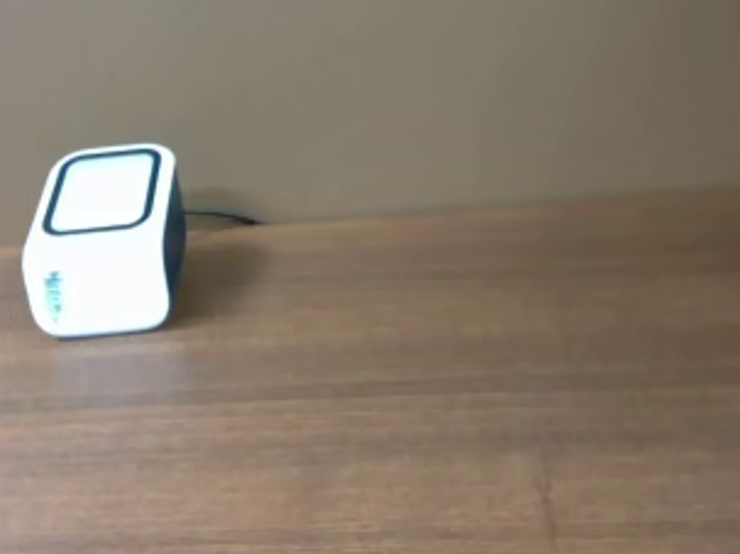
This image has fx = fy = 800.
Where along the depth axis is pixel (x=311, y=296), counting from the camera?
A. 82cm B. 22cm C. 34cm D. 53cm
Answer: D
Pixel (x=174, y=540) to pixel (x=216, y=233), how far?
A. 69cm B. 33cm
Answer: B
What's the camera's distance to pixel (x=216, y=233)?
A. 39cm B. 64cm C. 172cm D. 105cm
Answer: B
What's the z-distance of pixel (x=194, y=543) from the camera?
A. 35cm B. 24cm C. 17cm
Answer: A
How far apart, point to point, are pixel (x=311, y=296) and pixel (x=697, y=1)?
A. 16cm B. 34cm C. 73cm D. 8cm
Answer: B
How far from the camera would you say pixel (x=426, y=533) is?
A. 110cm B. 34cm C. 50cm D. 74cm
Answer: B
